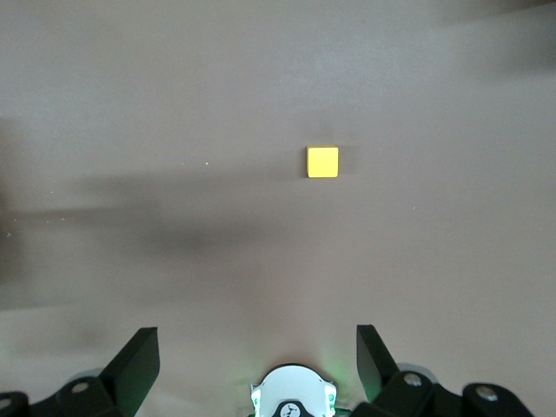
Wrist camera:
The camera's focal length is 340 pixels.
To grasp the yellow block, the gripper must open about 5.2 centimetres.
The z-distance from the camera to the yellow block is 56.1 centimetres.
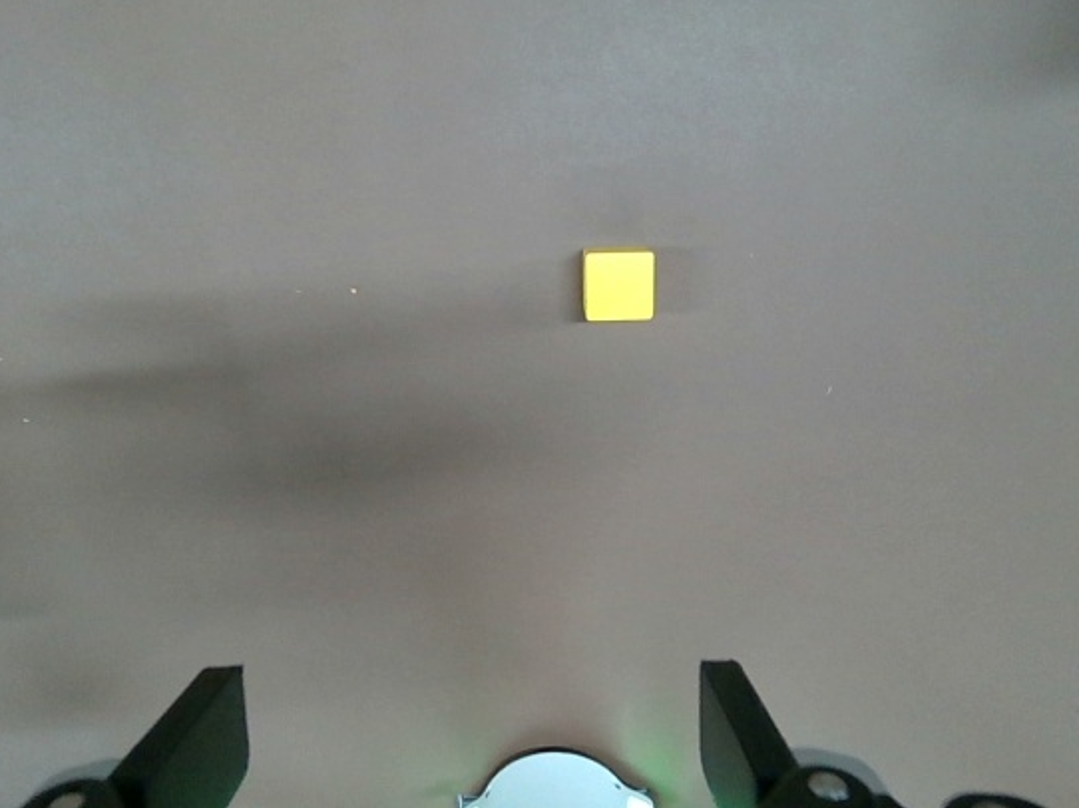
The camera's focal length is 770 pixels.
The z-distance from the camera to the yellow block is 56.1 centimetres.
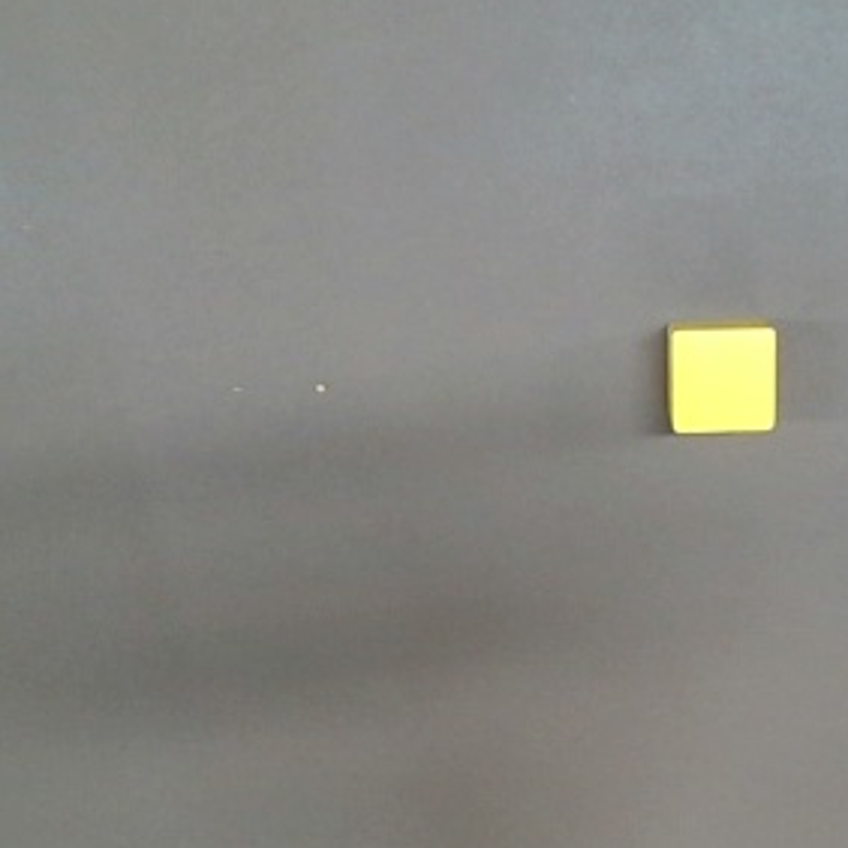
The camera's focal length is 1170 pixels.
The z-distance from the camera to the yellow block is 56.0 centimetres.
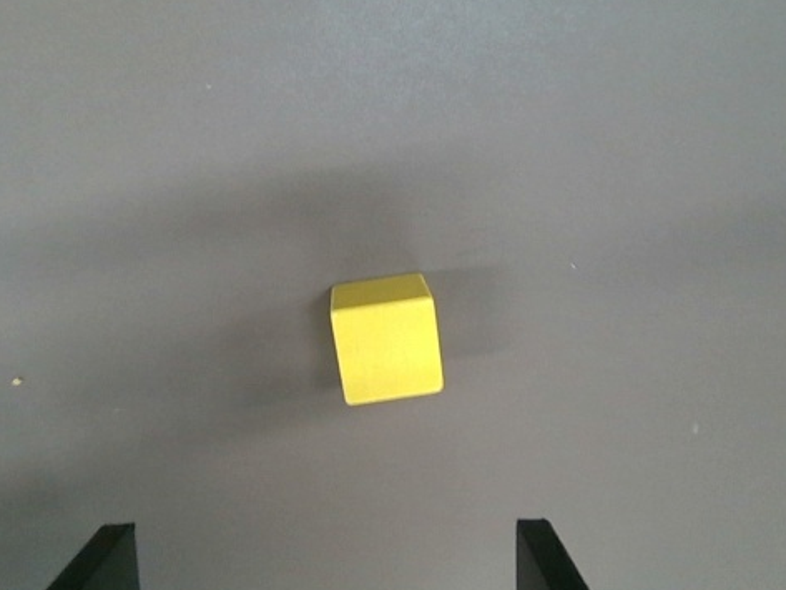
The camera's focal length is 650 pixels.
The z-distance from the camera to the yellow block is 30.5 centimetres.
